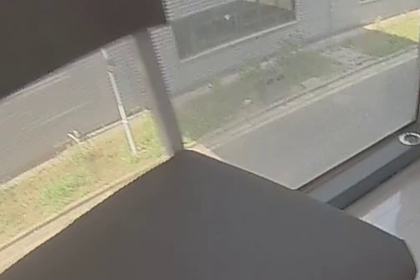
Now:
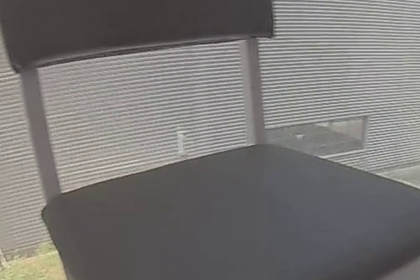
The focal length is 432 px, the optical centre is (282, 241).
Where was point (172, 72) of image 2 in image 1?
[61, 72]
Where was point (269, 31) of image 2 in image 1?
[165, 15]
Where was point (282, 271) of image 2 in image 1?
out of view
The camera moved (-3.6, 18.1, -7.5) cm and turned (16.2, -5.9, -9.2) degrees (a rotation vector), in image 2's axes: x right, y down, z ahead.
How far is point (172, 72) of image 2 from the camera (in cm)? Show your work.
Match in image 1: (61, 72)
Lens distortion: too large to triangulate
Estimated depth: about 72.6 cm
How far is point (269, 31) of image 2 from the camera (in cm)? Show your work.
Match in image 1: (165, 15)
Lens distortion: too large to triangulate
Estimated depth: about 63.3 cm
